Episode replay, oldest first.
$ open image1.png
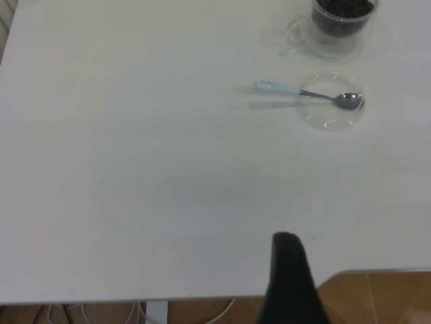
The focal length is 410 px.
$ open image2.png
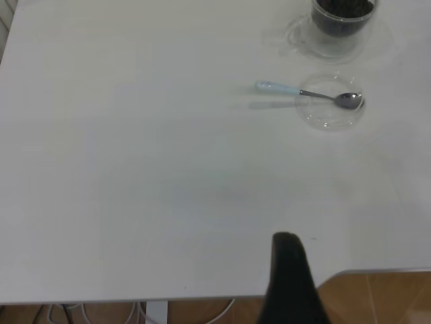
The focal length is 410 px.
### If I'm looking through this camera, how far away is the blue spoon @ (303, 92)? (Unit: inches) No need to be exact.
22

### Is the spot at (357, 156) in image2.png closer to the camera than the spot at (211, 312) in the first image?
Yes

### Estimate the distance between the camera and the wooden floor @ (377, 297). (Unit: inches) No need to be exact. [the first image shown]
45

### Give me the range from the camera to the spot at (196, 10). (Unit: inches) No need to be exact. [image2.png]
25

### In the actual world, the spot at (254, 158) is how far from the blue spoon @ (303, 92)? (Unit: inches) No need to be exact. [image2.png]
5

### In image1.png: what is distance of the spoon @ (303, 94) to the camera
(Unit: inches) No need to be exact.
22

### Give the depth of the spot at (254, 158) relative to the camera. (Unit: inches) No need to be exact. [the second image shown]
20

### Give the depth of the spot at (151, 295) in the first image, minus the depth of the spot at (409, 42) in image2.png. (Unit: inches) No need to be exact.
-6

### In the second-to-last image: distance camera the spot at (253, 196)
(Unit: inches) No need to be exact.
20

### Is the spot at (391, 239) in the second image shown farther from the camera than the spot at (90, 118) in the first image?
No

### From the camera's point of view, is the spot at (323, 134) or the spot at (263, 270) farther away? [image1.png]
spot at (323, 134)

